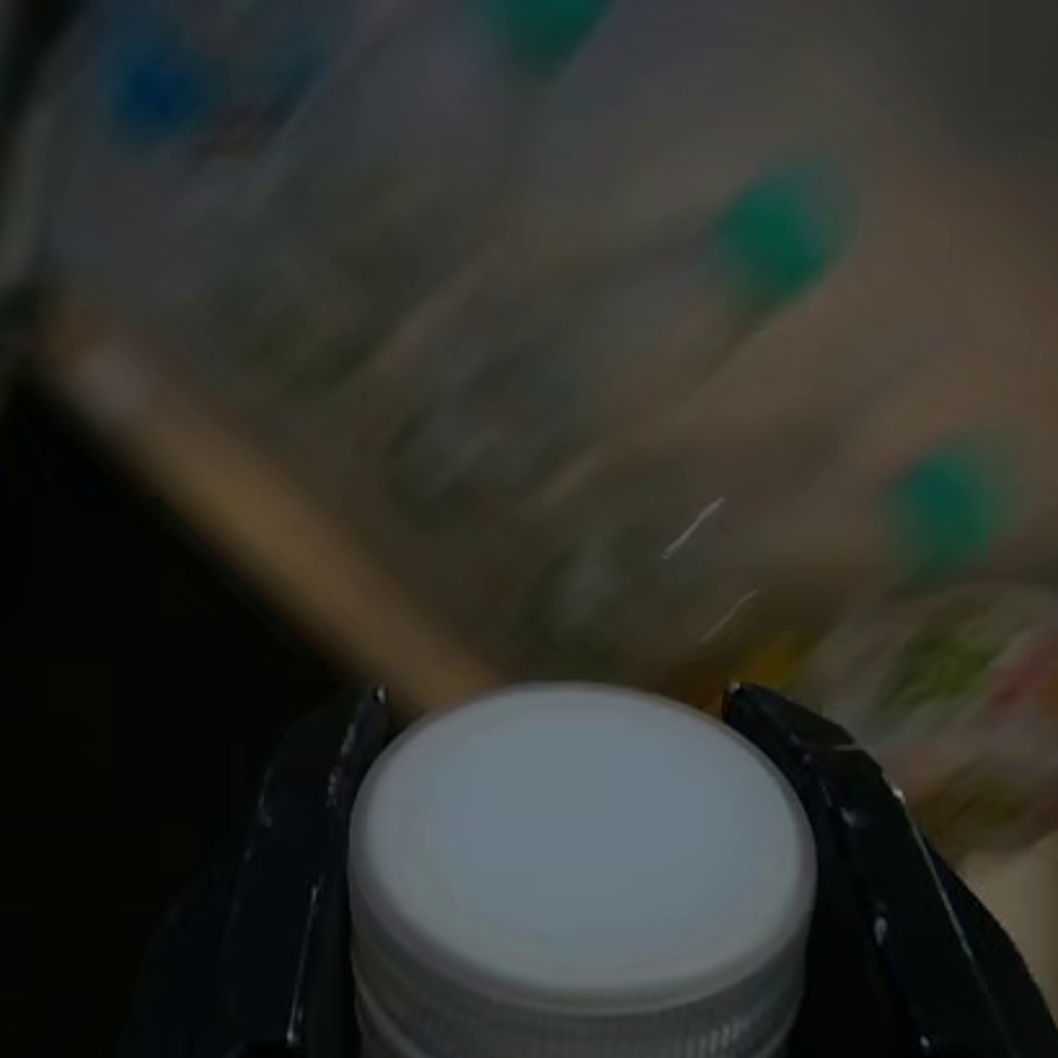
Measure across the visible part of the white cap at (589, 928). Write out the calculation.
Actual span ≈ 3.1 cm
Edge pixels: (353, 928), (808, 928)
Span in the image = 808 - 353 = 455 px
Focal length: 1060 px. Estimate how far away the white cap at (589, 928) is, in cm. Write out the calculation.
Distance from the camera = focal length * actual span / span in the image = 1060 * 3.1 / 455 = 7.2 cm
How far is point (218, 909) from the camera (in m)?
0.068
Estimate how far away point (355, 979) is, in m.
0.074
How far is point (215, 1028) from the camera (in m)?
0.062
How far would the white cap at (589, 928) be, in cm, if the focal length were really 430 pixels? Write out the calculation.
Distance from the camera = focal length * actual span / span in the image = 430 * 3.1 / 455 = 2.9 cm
